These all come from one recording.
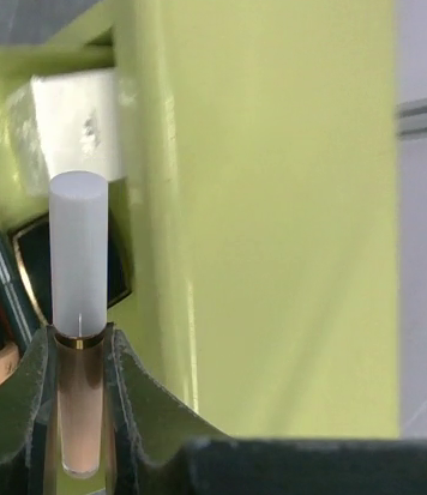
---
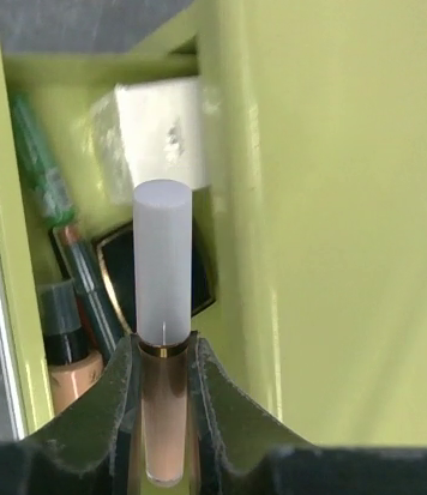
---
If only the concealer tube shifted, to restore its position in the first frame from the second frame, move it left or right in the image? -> left
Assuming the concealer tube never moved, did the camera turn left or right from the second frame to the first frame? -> right
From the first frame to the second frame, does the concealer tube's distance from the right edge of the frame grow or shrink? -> shrink
